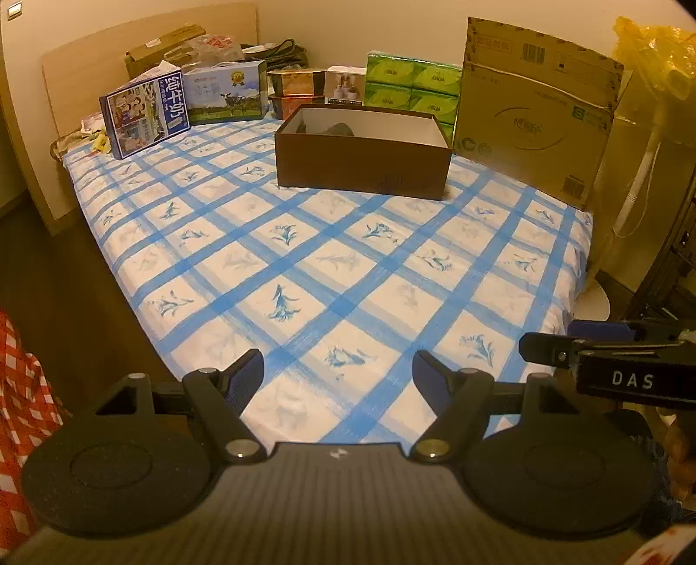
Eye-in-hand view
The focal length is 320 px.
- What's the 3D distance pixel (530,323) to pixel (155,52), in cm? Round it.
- 175 cm.
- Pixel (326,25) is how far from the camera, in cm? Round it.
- 134 cm.
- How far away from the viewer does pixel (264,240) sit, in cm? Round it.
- 52 cm.
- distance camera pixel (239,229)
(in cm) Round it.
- 54 cm.
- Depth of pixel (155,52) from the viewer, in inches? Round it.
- 43 in.
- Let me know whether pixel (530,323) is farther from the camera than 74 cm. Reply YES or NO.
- NO.
